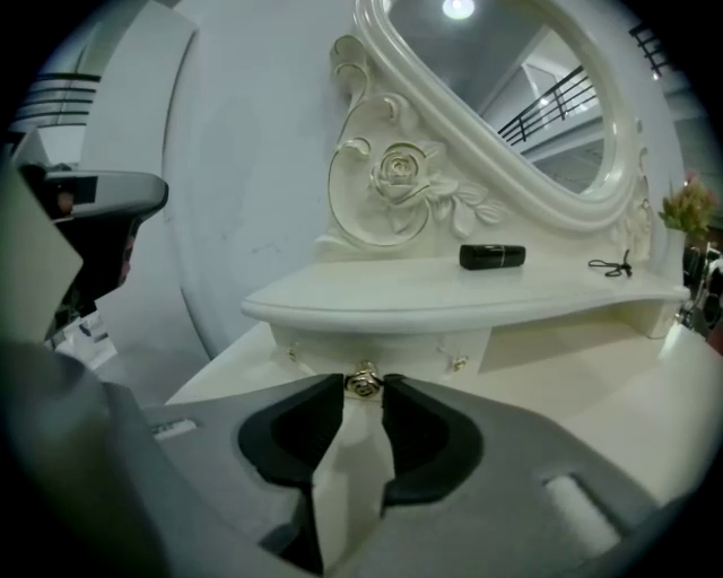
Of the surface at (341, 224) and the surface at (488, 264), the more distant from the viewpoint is the surface at (341, 224).
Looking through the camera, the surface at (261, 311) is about 10.3 cm away.
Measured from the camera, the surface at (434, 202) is 17.0 cm away.
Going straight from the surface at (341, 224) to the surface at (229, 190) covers 25.6 cm.
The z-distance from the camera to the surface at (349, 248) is 20.6 cm.
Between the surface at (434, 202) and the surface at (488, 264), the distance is 8.9 cm.
